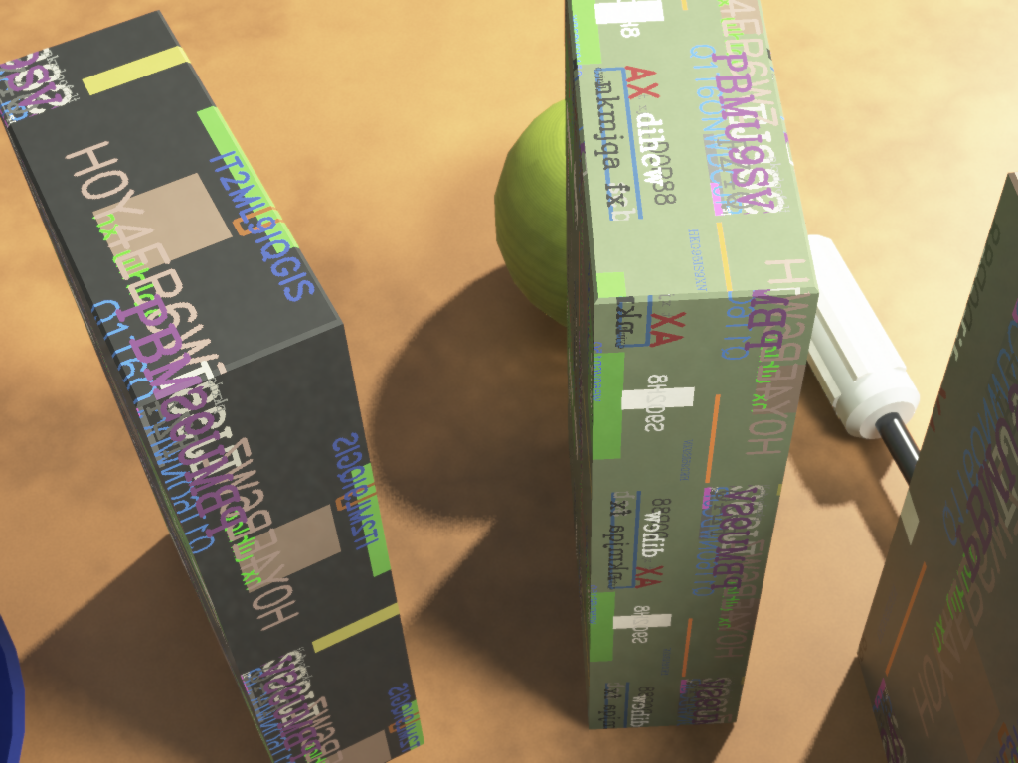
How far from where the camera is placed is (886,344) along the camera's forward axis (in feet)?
1.496

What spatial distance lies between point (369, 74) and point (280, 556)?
29.7cm

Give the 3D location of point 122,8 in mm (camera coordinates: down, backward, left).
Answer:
(-144, -597, 149)

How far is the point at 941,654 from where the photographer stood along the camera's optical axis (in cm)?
34.6

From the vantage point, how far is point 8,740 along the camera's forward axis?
0.387 meters

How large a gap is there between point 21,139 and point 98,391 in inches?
7.79

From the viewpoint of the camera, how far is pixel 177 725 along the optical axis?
0.417 metres

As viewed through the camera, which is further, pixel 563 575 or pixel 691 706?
pixel 563 575

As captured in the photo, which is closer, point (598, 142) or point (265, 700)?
point (598, 142)

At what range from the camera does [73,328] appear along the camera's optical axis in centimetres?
50.2

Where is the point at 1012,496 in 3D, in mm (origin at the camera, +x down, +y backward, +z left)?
(22, -290, -94)

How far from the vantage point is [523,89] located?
1.842ft

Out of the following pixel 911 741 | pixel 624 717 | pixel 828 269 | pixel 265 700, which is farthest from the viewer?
pixel 828 269

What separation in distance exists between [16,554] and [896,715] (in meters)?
0.251

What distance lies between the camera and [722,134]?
292mm

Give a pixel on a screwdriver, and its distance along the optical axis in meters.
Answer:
(859, 362), 0.451 meters

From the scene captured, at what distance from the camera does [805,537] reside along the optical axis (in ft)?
1.460

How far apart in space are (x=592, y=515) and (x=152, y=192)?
111 mm
